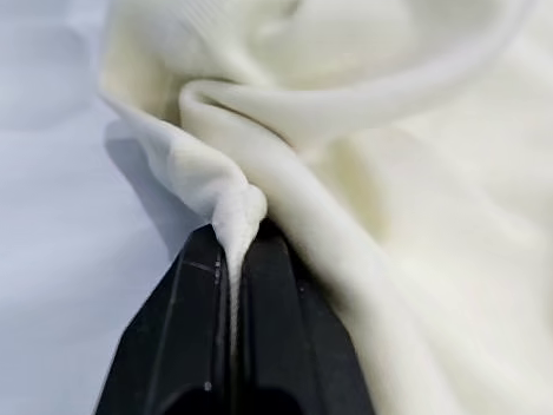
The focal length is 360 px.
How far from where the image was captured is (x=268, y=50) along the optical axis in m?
0.085

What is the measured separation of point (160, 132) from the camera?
8.0 centimetres

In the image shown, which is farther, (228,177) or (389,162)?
(389,162)

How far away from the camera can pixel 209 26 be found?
79mm

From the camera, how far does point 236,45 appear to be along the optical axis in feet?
0.270

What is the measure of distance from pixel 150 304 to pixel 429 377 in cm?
5.5

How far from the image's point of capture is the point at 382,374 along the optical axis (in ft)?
0.222

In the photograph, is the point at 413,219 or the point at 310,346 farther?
the point at 413,219

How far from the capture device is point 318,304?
6.5 centimetres

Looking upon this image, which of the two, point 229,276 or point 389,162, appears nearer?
point 229,276

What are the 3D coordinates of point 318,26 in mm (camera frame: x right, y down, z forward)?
(10, -42, 83)

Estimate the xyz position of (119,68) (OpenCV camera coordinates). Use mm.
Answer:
(-39, -35, 86)

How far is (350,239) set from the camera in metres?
0.074

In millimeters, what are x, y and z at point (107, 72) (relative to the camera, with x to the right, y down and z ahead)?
(-43, -34, 86)

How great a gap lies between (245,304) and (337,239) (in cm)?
2.3

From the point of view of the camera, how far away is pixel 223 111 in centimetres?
8.5

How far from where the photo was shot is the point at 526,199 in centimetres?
12.0

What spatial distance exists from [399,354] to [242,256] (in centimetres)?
3.4

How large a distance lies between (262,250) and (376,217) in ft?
0.125

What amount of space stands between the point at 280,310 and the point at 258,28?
2.48 inches

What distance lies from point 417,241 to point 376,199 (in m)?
0.017
